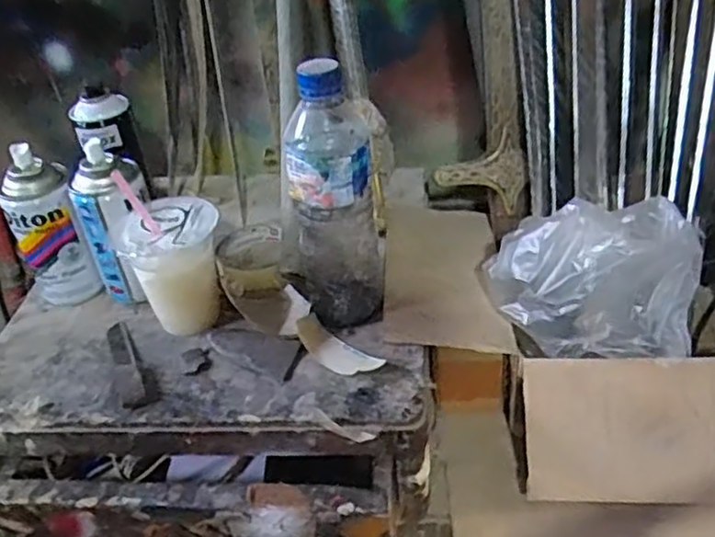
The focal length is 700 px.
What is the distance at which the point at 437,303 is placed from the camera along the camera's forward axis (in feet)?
2.067

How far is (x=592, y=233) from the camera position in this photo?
0.538 metres

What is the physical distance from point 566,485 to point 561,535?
45 millimetres

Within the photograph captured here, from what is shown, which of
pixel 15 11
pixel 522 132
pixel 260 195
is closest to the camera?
pixel 522 132

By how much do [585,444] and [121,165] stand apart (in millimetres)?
468

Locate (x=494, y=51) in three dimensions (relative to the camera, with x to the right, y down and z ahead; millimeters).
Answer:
(137, -216, 694)

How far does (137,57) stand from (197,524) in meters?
0.673

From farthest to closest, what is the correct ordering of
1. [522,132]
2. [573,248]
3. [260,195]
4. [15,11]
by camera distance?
1. [15,11]
2. [260,195]
3. [522,132]
4. [573,248]

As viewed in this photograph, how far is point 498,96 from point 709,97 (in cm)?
19.1

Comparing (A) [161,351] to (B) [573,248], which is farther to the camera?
(A) [161,351]

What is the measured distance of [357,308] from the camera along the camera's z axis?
610 millimetres

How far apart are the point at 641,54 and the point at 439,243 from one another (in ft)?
0.854

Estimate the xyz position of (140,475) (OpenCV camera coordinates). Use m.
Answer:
(-0.183, 0.175, 0.586)

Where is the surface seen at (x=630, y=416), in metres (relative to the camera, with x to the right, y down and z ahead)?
(0.219, 0.118, 0.556)

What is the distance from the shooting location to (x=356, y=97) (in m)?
0.672

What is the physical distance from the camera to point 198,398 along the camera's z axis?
561 mm

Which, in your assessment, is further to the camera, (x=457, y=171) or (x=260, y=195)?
(x=260, y=195)

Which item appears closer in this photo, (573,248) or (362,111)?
(573,248)

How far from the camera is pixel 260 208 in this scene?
0.815m

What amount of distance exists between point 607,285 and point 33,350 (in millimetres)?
497

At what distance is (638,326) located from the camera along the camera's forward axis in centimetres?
56.6

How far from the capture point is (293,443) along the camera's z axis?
0.550m

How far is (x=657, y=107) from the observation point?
0.655m
